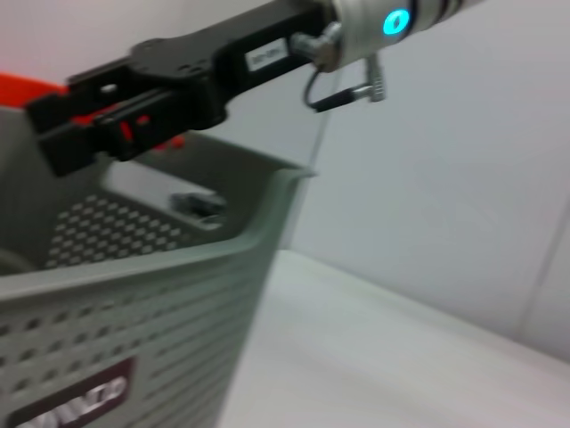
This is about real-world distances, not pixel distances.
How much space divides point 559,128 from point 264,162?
579 mm

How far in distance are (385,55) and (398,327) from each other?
423 millimetres

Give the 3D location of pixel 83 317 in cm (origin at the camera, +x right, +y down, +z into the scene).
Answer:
(-6.6, 3.4, 18.3)

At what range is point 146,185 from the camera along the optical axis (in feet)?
1.93

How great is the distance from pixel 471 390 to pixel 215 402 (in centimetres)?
36.2

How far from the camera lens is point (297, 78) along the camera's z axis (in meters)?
0.78

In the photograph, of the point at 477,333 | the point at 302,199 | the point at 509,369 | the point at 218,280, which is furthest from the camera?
the point at 302,199

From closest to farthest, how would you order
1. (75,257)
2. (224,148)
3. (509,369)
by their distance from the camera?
(224,148)
(75,257)
(509,369)

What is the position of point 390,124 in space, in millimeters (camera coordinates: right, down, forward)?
(174, -146, 854)

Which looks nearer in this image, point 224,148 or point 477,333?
point 224,148

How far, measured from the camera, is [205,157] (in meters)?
0.38

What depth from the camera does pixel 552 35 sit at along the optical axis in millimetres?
760

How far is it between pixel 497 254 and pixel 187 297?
26.45 inches

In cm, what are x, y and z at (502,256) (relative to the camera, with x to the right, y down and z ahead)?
(32.8, 5.7, 80.3)

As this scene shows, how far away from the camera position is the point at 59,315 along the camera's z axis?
0.17 metres

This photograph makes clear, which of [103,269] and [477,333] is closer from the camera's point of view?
[103,269]

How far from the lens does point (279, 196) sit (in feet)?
0.89

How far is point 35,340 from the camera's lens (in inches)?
6.61

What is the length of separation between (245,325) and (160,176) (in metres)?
0.33

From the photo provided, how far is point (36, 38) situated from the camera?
1.385ft

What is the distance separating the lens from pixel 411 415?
48.8 centimetres

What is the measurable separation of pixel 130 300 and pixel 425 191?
0.70m

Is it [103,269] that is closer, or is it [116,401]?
[103,269]
